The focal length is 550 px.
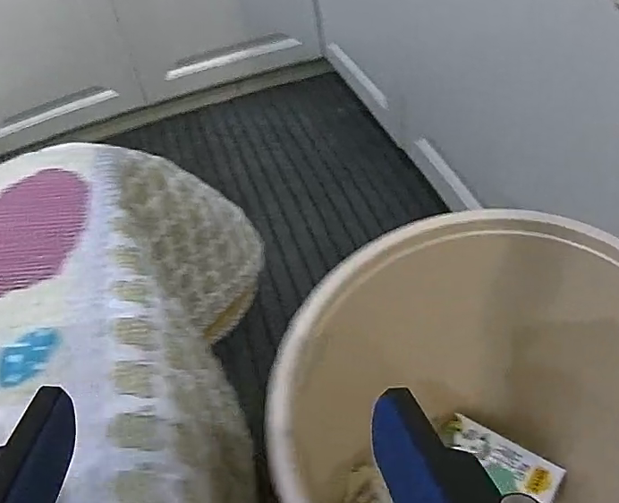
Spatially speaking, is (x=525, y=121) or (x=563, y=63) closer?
(x=563, y=63)

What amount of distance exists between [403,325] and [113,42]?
3.615ft

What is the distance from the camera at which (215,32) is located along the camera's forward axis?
1.254 metres

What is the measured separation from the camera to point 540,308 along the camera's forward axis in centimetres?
37.9

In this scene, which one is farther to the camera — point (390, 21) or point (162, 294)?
point (390, 21)

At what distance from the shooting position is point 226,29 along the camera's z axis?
125.6 centimetres

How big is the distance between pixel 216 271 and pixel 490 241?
9.44 inches

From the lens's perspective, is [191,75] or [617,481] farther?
[191,75]

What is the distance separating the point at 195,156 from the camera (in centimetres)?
122.7

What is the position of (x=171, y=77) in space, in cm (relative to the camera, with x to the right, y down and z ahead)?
(-33.2, -43.4, 129.2)

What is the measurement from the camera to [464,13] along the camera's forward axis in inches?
26.06

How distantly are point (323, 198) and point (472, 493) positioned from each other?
995mm

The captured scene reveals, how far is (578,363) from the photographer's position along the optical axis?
1.252 ft

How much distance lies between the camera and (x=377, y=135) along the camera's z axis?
1.181 m

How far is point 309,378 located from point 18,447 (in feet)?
0.732

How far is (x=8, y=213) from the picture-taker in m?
0.305

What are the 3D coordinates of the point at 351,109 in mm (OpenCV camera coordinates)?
(103, -329, 1265)

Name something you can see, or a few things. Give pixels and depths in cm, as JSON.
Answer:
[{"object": "cream trash bin", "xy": [506, 303], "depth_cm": 39.0}, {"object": "dark ribbed mat", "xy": [301, 178], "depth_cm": 112.1}, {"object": "cloth-covered table", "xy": [68, 303], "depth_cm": 24.8}]
